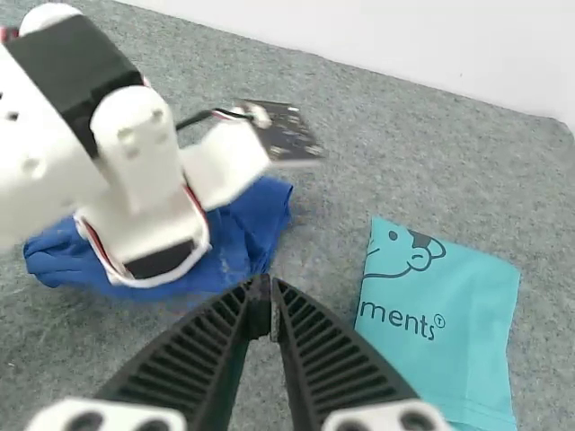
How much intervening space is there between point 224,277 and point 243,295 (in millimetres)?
182

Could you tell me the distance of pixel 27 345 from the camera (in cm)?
26.6

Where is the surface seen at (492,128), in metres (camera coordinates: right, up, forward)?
(0.267, 0.119, 0.554)

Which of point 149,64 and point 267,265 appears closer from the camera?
point 267,265

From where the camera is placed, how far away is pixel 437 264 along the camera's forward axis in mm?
369

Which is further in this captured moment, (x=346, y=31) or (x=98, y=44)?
(x=346, y=31)

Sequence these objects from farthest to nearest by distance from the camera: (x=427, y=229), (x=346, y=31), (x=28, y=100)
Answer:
1. (x=346, y=31)
2. (x=427, y=229)
3. (x=28, y=100)

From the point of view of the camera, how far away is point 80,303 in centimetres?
28.9

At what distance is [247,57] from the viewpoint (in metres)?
0.49

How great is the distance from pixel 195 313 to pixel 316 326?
32 mm

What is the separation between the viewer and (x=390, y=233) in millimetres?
376

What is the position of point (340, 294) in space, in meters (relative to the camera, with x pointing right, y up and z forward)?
(0.038, -0.068, 0.351)

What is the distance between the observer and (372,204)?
0.42 metres

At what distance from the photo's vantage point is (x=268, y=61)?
0.49 meters

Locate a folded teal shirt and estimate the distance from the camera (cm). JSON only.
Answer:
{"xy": [440, 322], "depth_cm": 33.6}

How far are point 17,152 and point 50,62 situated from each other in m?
0.03

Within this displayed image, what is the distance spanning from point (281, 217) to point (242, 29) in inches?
11.34

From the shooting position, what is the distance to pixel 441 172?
474mm
